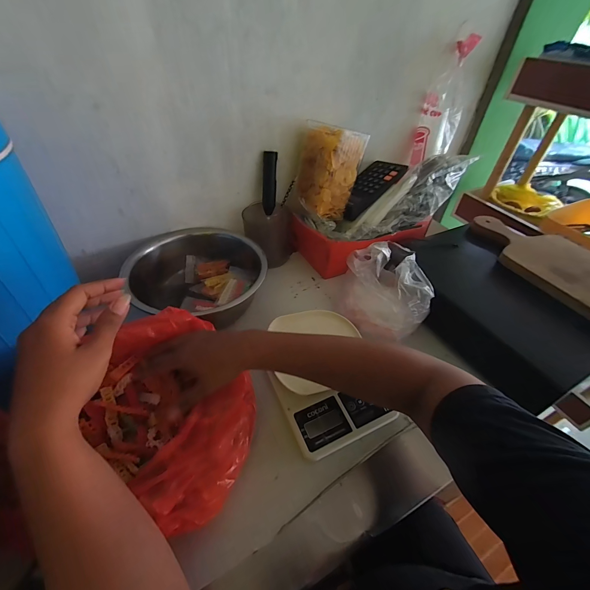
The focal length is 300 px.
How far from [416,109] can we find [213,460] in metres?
0.817

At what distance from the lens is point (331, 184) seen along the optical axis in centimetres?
59.5

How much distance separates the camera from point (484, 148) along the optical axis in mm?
777

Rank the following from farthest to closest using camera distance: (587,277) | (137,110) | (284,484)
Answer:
(587,277) > (137,110) > (284,484)

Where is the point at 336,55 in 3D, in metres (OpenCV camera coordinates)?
(0.077, -0.446, 0.550)

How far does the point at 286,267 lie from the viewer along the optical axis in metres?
0.691

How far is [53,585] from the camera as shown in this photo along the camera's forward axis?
0.708 feet

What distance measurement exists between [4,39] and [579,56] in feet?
3.088

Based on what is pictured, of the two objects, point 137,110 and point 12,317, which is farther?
point 137,110

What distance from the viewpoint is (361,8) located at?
1.689 ft

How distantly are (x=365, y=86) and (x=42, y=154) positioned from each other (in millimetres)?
597

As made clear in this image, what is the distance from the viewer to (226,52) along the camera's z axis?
469mm

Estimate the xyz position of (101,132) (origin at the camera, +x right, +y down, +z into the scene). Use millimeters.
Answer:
(-305, -255, 464)

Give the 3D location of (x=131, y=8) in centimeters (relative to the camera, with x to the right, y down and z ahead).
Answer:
(-21.8, -38.3, 39.5)

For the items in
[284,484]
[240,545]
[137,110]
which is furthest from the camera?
[137,110]

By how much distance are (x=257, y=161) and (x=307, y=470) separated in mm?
553

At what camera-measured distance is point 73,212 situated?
0.516 metres

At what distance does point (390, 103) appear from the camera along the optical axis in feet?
2.165

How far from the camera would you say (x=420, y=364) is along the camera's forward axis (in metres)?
0.335

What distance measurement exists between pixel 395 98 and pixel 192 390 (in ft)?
2.357

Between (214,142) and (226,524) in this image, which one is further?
(214,142)

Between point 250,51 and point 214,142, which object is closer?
point 250,51

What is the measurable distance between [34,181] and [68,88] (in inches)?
5.89
